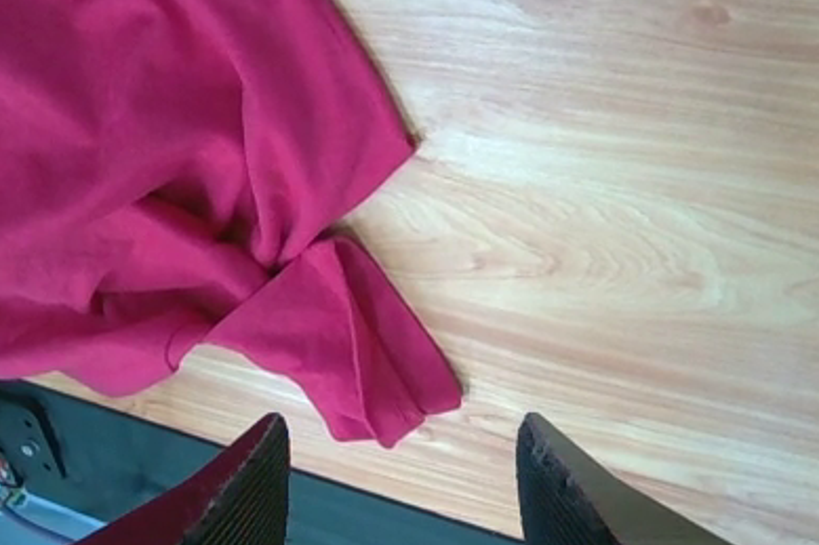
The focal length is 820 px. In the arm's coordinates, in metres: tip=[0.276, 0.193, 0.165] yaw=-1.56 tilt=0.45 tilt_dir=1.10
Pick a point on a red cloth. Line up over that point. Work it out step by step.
Red cloth: at (55, 66)
Where the gripper would land: (592, 112)
Offset right in the image ≈ -0.176 m
Offset up in the image ≈ 0.005 m
Image right, in the arm's axes = (cos(yaw), sin(yaw)) = (cos(-1.56), sin(-1.56)) = (0.011, -1.000)
Image up, in the arm's axes = (-sin(yaw), cos(yaw)) = (1.000, 0.011)
Move = offset right × image right + offset up × image up = -0.176 × (0.011, -1.000) + 0.005 × (1.000, 0.011) = (0.003, 0.176) m
New position = tip + move = (0.276, 0.193) + (0.003, 0.176) = (0.279, 0.369) m
Distance to move = √(0.003² + 0.176²) = 0.176 m
Already lined up (within 0.02 m)? 0.176 ≥ 0.02, so no
